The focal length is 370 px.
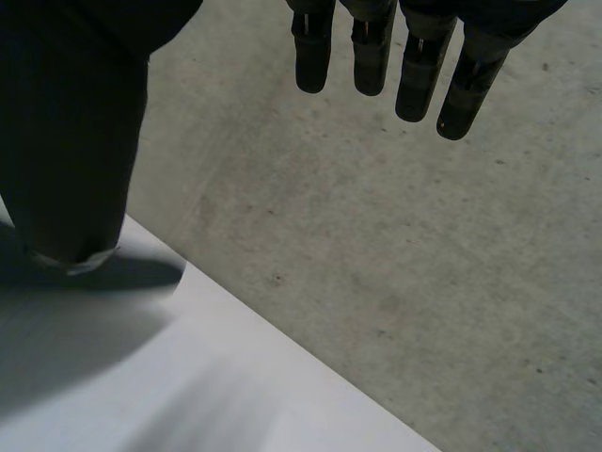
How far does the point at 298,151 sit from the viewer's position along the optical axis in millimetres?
644

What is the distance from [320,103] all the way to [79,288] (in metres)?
0.454

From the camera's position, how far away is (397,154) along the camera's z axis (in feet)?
2.001

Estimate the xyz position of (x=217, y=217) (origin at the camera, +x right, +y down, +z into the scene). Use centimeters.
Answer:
(-14.7, -1.1, 68.4)

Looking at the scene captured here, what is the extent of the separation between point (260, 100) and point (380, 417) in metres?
0.574

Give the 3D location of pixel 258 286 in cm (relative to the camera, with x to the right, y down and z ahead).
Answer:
(-7.2, 11.6, 67.8)

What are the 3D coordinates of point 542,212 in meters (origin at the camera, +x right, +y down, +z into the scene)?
(0.380, -0.016, 0.571)

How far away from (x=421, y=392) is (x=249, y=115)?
0.565 meters

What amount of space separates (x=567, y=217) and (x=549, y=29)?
0.285 m

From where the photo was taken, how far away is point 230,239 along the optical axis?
0.682m

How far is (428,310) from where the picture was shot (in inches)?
24.34

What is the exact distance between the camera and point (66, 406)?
1.020ft

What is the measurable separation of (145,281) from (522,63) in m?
0.660

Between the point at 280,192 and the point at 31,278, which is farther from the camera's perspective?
the point at 280,192

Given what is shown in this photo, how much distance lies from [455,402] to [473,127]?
45.5 centimetres

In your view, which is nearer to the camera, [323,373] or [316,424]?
[316,424]

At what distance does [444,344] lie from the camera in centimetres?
61.7

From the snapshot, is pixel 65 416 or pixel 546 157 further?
pixel 546 157

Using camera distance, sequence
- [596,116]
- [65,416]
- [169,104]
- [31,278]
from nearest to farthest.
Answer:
1. [65,416]
2. [31,278]
3. [596,116]
4. [169,104]

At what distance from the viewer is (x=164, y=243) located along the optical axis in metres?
0.709

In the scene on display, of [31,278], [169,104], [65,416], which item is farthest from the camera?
[169,104]

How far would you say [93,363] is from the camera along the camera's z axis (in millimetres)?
365

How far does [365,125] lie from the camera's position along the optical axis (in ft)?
2.024
